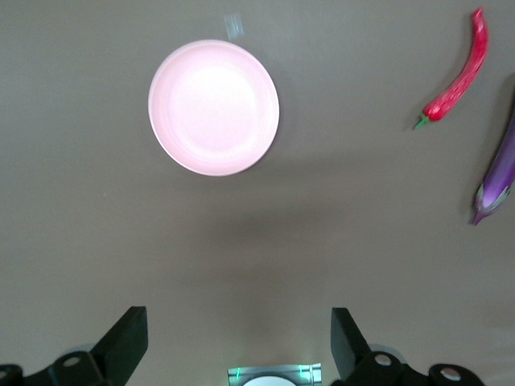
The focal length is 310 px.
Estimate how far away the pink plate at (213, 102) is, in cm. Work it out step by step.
Physical size ≈ 19.9 cm
Edges: (192, 42), (235, 172)
Apparent size = √((235 - 192)² + (172 - 42)²) = 137 px
Distance from the camera = focal length · physical size / apparent size = 310 · 19.9 / 137 = 45.0 cm
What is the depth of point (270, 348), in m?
0.630
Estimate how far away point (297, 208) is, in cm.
54.0
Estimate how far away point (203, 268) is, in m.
0.579
